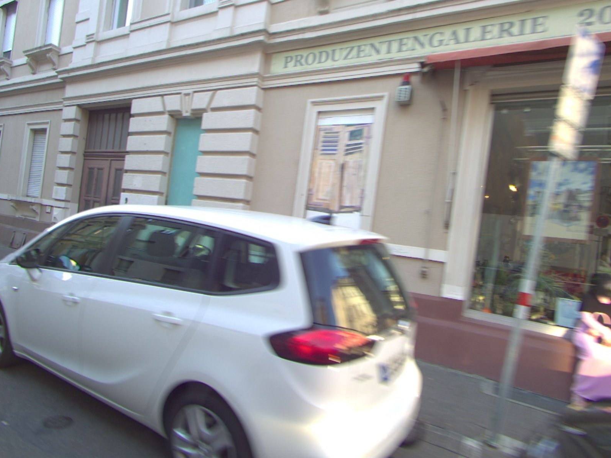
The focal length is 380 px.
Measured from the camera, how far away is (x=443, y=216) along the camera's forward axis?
5229mm

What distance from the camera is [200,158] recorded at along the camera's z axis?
7.27 metres

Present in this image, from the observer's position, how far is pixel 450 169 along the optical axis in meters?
5.25

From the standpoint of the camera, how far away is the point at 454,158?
5.23 metres

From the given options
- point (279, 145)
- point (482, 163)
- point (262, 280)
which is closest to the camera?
point (262, 280)

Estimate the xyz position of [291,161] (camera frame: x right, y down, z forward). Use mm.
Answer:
(-249, -1120, 6511)

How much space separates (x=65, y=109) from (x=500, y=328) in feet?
35.8

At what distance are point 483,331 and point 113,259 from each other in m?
4.32

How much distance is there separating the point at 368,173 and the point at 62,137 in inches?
339

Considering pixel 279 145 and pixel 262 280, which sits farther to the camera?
pixel 279 145

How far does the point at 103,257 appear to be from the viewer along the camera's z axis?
2754 mm

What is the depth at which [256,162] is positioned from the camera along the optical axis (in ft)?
22.5

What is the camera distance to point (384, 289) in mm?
2596

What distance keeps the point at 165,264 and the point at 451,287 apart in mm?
3863

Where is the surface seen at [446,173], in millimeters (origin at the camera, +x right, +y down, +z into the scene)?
(1932, -733, 5264)

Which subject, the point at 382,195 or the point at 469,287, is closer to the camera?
the point at 469,287

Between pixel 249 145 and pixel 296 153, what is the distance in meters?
0.91

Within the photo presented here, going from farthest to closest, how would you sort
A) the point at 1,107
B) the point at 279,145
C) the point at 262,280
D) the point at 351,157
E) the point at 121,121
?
the point at 1,107
the point at 121,121
the point at 279,145
the point at 351,157
the point at 262,280

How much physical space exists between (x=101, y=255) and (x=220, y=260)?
1.13 metres

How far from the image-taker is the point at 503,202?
13569 mm

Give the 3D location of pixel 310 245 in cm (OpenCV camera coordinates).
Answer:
(2, 9, 210)

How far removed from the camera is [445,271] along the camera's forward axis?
519cm

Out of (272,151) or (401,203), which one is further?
(272,151)
